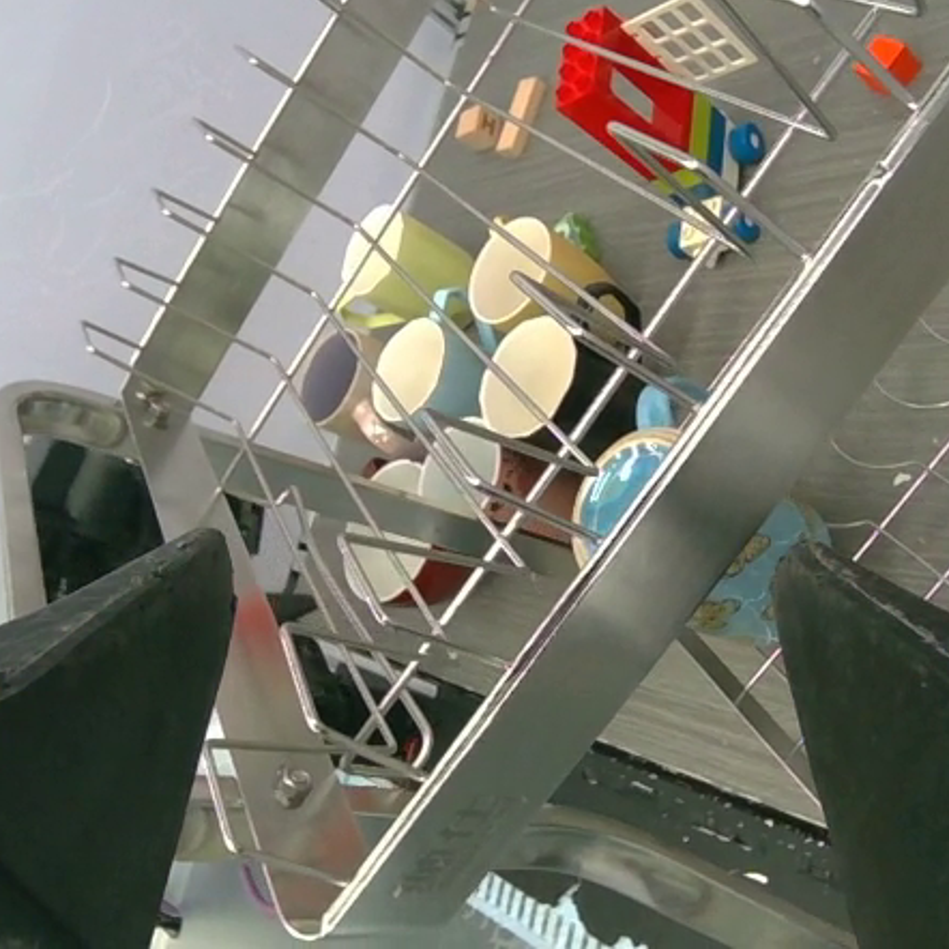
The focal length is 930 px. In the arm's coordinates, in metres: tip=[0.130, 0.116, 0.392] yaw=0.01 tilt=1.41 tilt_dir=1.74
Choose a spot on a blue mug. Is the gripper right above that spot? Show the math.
Blue mug: pixel (735, 615)
Going straight down, the gripper lands at: (590, 588)
Gap right in the image ≈ -0.122 m (measured in the arm's xy plane; from this camera angle, the point appears right of the landing spot)
Gap up in the image ≈ 0.075 m (measured in the arm's xy plane; from this camera angle, the point appears below the landing spot)
Image right, in the arm's axes = (cos(yaw), sin(yaw)) = (cos(0.01), sin(0.01)) = (1.000, 0.010)
Image up, in the arm's axes = (-sin(yaw), cos(yaw)) = (-0.010, 1.000)
Move = gap right * image right + gap up * image up = -0.122 * (1.000, 0.010) + 0.075 * (-0.010, 1.000) = (-0.123, 0.074) m
Target = tip + move = (0.130, 0.116) + (-0.123, 0.074) = (0.007, 0.190) m
Distance to move = sqrt((-0.123)^2 + 0.074^2) = 0.144 m
Lined up (within 0.02 m)? 0.144 >= 0.02, so no
